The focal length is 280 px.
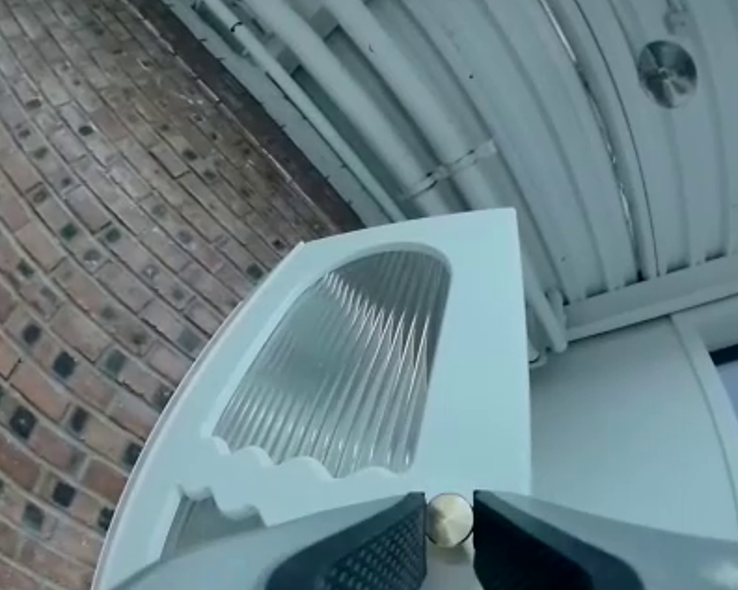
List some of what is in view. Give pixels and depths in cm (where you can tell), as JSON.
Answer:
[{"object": "door", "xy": [476, 330]}, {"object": "small brass knob", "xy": [448, 523], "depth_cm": 8.7}]

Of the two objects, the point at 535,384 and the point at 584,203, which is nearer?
the point at 584,203

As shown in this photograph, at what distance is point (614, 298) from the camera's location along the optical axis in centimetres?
116.3

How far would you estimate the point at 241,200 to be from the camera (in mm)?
783

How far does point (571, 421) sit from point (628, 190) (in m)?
1.146

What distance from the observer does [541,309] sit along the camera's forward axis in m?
1.008

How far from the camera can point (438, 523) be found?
0.292 feet

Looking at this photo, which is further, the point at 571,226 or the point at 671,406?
the point at 571,226

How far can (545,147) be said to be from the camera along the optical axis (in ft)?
3.292

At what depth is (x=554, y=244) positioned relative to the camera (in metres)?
1.233

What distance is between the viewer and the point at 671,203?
2.711ft

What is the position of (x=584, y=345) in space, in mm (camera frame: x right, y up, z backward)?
(1176, -243, -1238)

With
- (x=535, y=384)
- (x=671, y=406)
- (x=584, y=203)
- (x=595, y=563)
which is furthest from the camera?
(x=535, y=384)

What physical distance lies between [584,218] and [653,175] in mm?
381

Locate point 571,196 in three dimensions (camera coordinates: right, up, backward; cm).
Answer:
(87.6, 50.0, -106.5)

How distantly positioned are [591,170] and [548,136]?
0.247 meters

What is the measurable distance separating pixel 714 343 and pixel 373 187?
1.879 m

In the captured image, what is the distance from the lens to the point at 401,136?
88.9 cm
